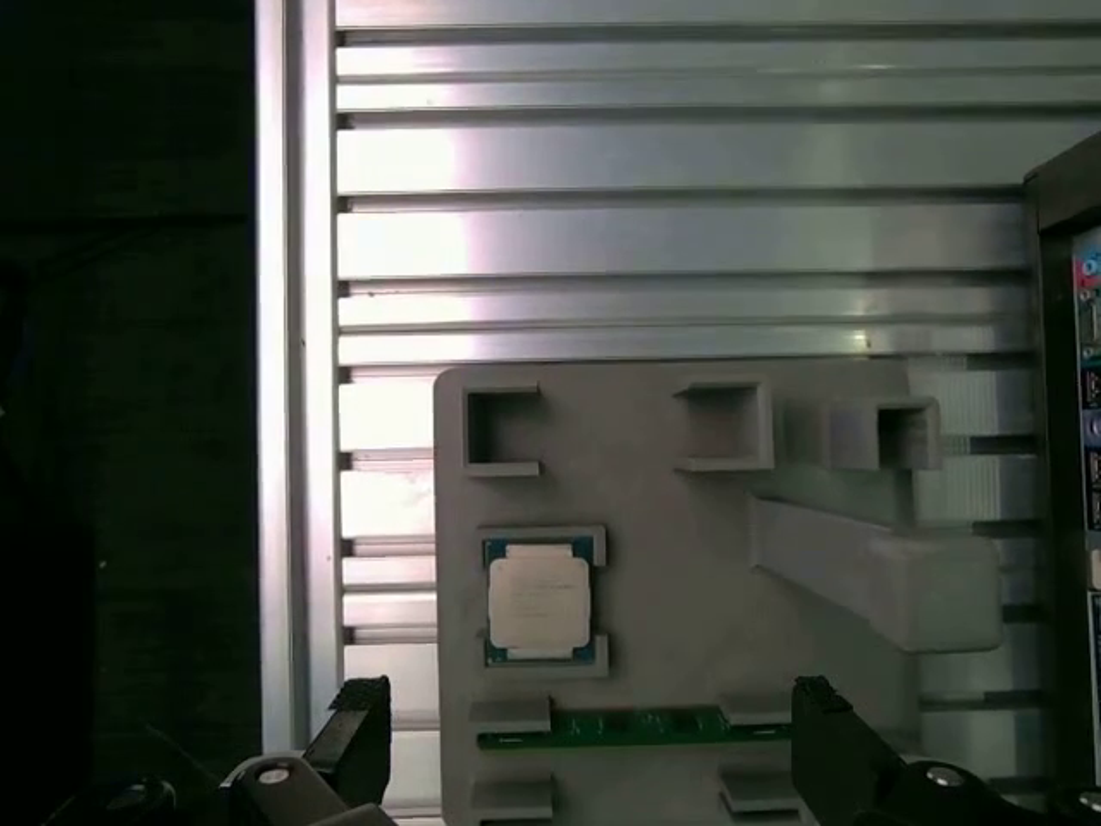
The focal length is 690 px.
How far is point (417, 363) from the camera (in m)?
0.318
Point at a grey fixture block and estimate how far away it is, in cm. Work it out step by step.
Pixel: (881, 431)
Opposite edges: (785, 436), (940, 432)
Size in pixels = √((940 - 785)² + (436 - 432)²) = 155 px
Real size ≈ 6.3 cm
Distance from the camera = focal length × real size / size in pixels = 690 × 6.3 / 155 = 28.0 cm
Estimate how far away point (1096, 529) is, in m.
0.297
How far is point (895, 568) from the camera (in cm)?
17.2
